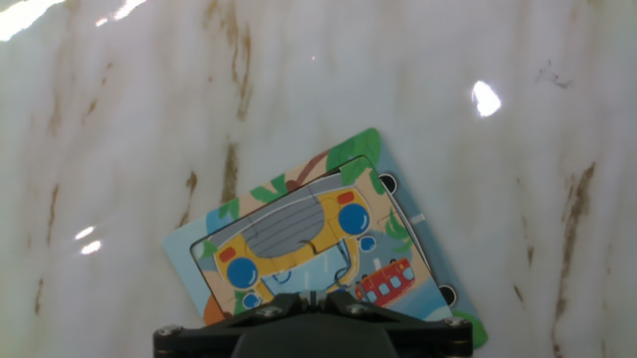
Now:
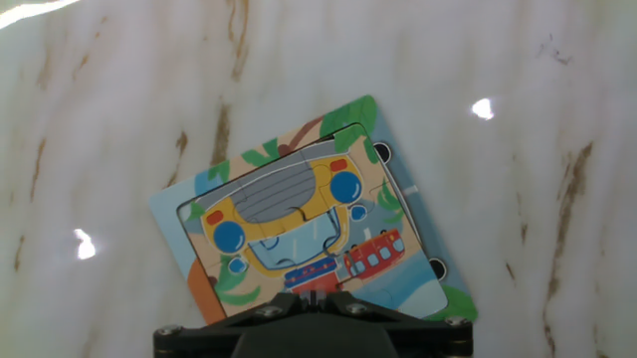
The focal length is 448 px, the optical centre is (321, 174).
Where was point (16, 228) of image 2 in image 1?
[34, 272]
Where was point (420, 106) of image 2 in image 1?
[423, 136]
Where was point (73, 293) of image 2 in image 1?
[93, 334]
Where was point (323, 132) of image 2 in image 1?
[330, 166]
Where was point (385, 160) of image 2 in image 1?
[391, 191]
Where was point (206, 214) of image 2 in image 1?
[219, 251]
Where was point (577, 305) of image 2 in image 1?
[585, 324]
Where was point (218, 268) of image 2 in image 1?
[233, 304]
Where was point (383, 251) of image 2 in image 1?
[394, 280]
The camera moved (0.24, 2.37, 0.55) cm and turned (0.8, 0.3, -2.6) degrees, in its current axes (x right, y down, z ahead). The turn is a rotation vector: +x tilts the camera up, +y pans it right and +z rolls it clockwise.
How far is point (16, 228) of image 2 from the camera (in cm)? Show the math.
Match in image 1: (34, 272)
Lens distortion: small
Corrected for the turn = (34, 272) rotated by (-0.8, -0.3, 2.6) degrees = (25, 266)
Disparity in y = 266 - 228 = 38 px
Pixels from centre = 266 - 174 = 92 px
Depth = (focal length * move down - pixels from centre * move ahead) / disparity = (448 * 2.37 - 92 * 0.55) / 38 = (1061.76 - 50.6) / 38 = 1011.16 / 38 = 26.6 cm
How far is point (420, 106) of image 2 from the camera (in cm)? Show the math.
Match in image 1: (423, 136)
Lens distortion: small
Corrected for the turn = (423, 136) rotated by (-0.8, -0.3, 2.6) degrees = (422, 147)
Disparity in y = 147 - 106 = 41 px
Pixels from centre = 147 - 174 = -27 px
Depth = (focal length * move down - pixels from centre * move ahead) / disparity = (448 * 2.37 - (-27) * 0.55) / 41 = (1061.76 - (-14.85)) / 41 = 1076.61 / 41 = 26.3 cm
